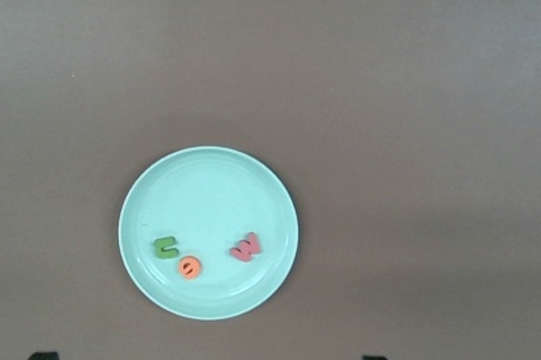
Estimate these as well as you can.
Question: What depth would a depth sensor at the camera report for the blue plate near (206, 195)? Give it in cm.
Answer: 57.8 cm.

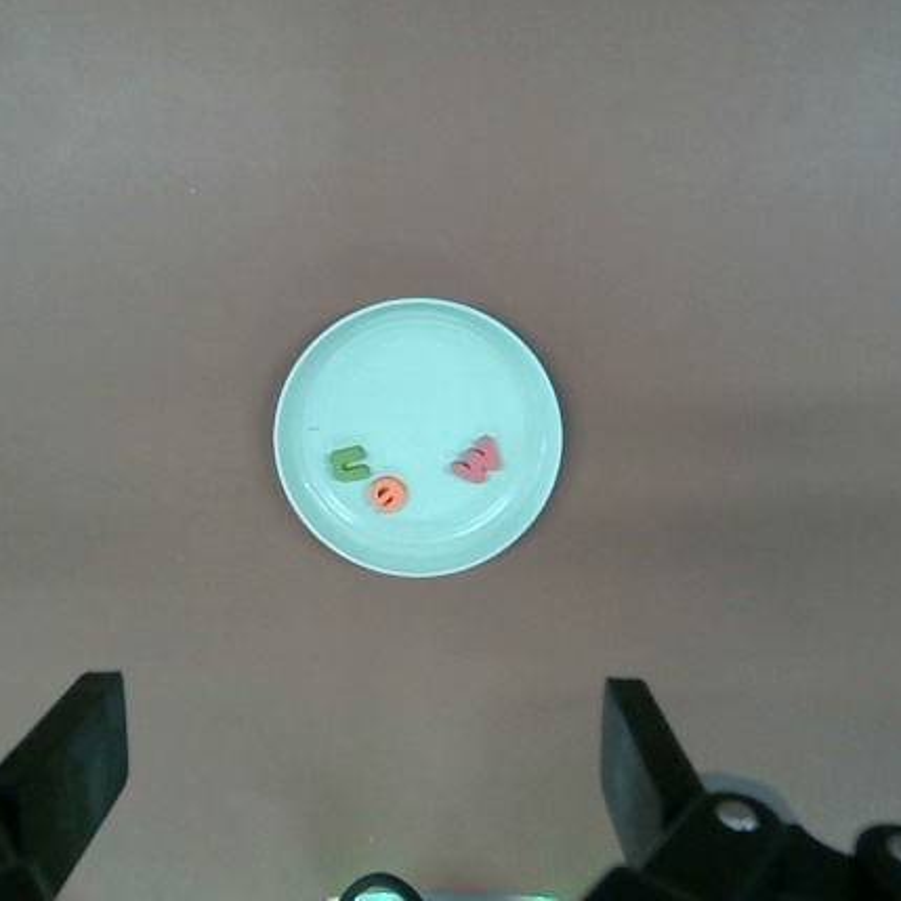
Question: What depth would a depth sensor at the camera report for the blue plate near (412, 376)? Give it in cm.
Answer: 57.0 cm.

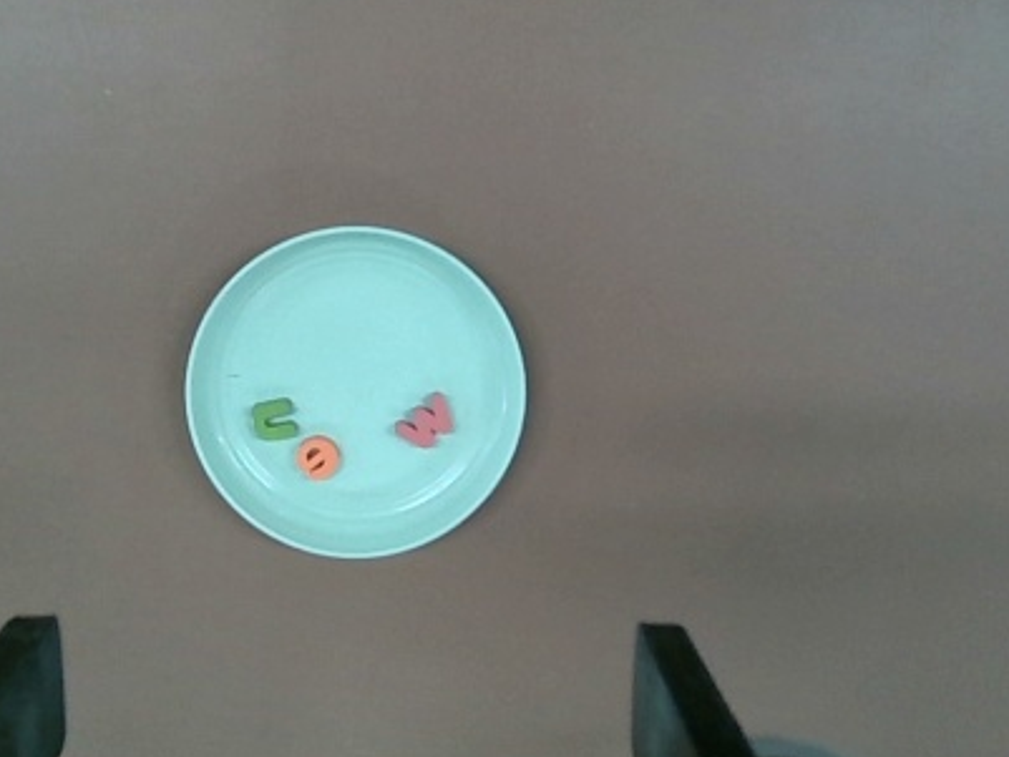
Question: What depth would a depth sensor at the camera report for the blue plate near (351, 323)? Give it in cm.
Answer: 58.4 cm.

